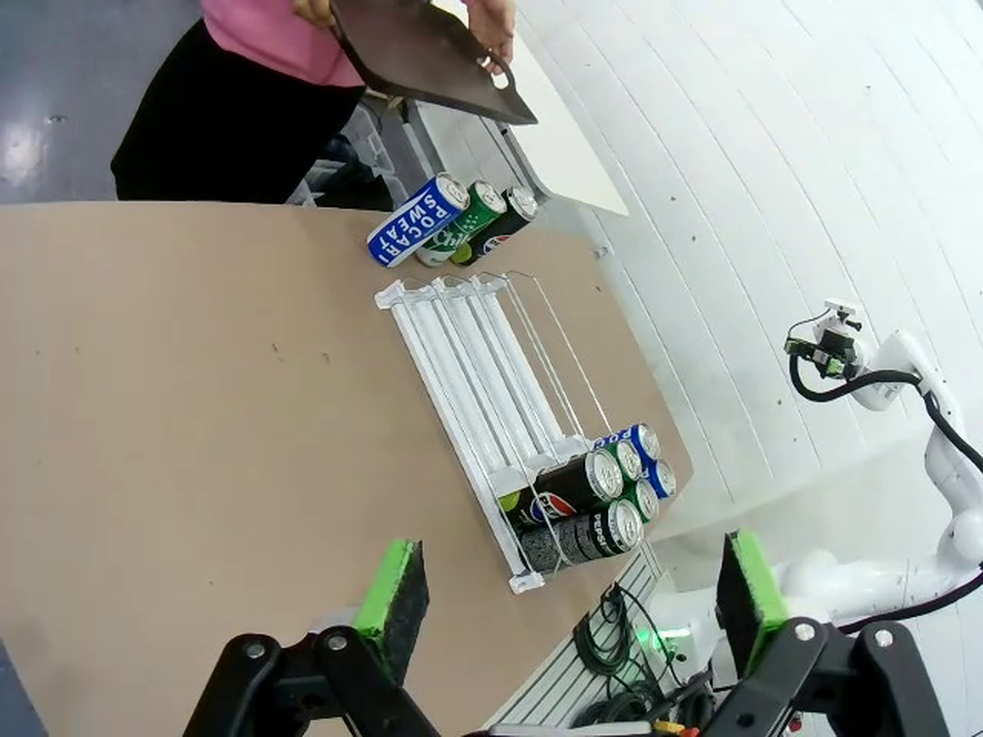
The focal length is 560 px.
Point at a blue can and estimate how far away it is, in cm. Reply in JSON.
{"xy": [441, 198], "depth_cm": 59.9}
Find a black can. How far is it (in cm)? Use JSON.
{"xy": [519, 203], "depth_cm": 71.0}
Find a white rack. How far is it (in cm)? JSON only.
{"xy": [499, 421], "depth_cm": 69.8}
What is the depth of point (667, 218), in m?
2.014
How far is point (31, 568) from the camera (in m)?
0.265
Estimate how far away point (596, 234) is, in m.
2.192
